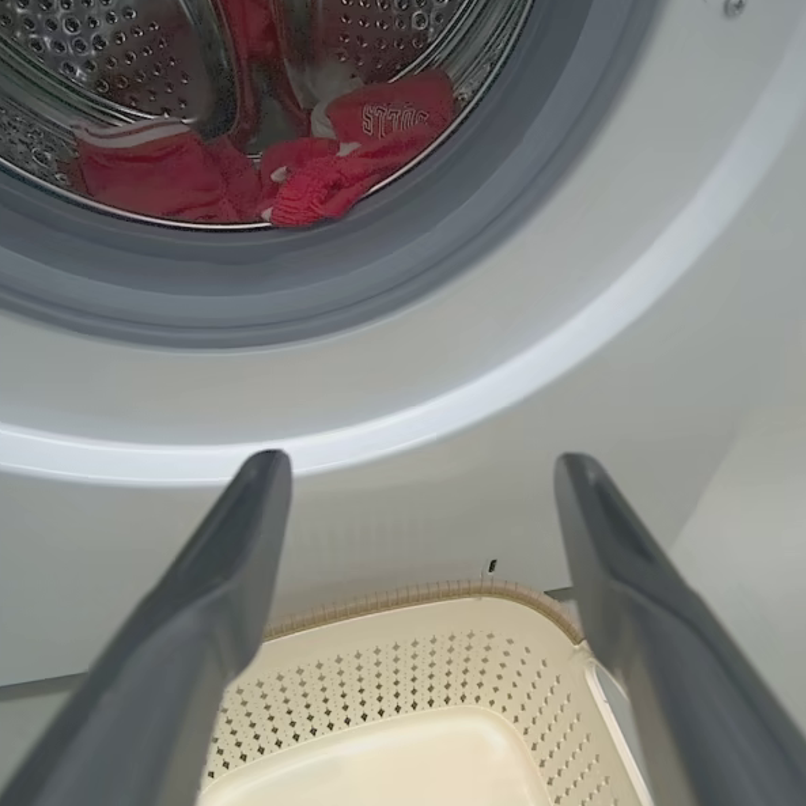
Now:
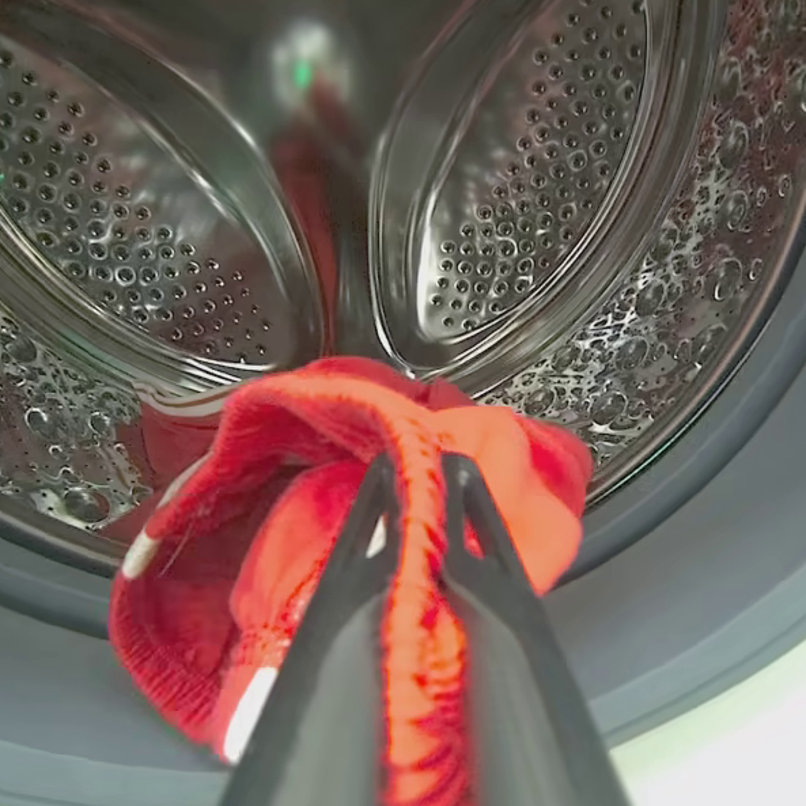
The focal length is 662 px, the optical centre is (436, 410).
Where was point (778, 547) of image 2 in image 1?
[509, 110]
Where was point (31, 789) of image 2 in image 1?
[27, 285]
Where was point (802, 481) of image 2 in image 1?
[523, 62]
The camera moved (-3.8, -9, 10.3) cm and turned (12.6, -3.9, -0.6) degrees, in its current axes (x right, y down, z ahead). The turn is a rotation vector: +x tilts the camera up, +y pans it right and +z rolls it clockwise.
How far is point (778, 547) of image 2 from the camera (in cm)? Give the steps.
Same point in image 1: (509, 110)
Lens distortion: small
Without the rotation = (509, 110) rotated by (-12.6, 3.9, 0.6) degrees = (551, 271)
Parallax in y = 271 - 547 = -276 px
Pixels from centre = 271 - 410 = -139 px
Depth = (focal length × move down - pixels from centre × move ahead) / parallax = (662 × (-9) - (-139) × 10.3) / (-276) = (-5958 - (-1431.7)) / (-276) = -4526.3 / (-276) = 16.4 cm
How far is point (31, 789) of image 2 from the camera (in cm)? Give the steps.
Same point in image 1: (27, 285)
Lens distortion: too large to triangulate
Depth ≈ 16.6 cm
